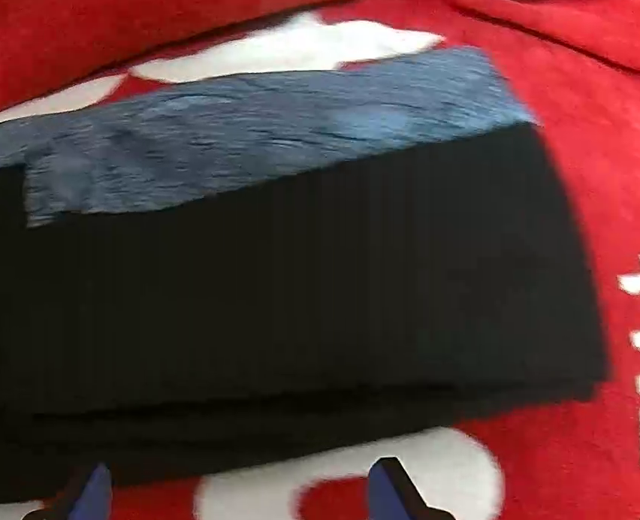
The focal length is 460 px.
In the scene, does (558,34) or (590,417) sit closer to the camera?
(590,417)

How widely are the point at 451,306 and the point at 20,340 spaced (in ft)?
0.594

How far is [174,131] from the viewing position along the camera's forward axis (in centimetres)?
19.8

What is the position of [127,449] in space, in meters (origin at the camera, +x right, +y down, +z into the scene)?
(-0.075, 0.073, 0.158)

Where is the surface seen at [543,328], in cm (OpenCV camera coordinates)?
(8.8, 2.2, 16.3)

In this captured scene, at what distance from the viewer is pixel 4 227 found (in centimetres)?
19.5

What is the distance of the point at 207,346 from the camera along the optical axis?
0.166m

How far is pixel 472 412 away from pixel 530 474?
0.042 m

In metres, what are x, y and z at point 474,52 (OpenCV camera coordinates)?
(0.081, -0.107, 0.209)

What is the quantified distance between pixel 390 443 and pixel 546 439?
7.1 cm

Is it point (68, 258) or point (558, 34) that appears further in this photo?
point (558, 34)

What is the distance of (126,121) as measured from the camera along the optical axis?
20.6cm

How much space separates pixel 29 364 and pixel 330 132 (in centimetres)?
16.3

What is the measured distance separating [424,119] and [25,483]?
236 mm

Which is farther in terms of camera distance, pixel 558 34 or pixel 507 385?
pixel 558 34

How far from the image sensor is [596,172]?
222 mm

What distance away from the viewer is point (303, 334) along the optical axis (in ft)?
0.542

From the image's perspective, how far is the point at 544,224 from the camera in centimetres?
17.6

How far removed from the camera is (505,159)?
7.30 inches

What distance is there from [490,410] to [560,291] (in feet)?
0.180

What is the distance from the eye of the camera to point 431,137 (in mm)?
189
